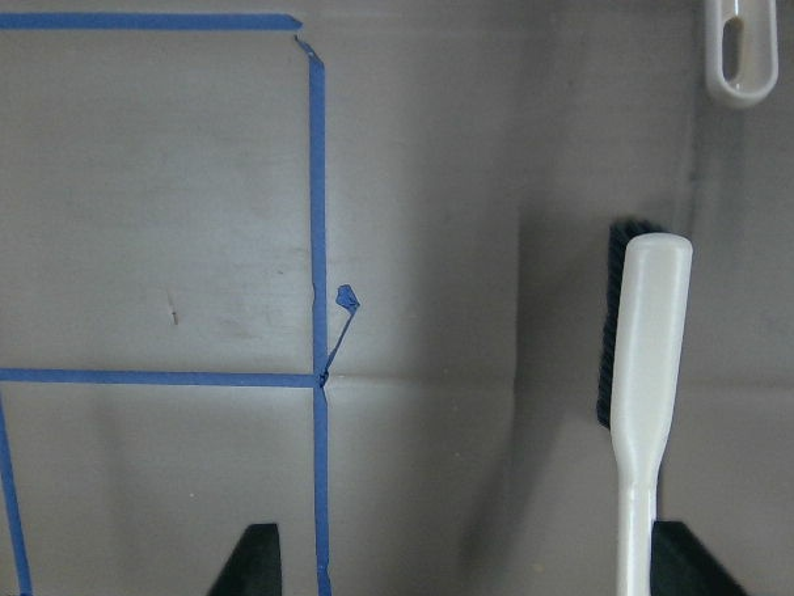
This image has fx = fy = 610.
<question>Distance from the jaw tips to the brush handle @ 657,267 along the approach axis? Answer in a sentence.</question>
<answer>The approach depth from the fingertips to the brush handle @ 657,267 is about 205 mm.</answer>
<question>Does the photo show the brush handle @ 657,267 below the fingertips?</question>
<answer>No.</answer>
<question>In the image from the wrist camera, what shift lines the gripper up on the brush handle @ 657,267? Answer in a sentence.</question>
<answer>Relative to where the gripper currently aims, the brush handle @ 657,267 lies 123 mm to the right and 64 mm up.</answer>
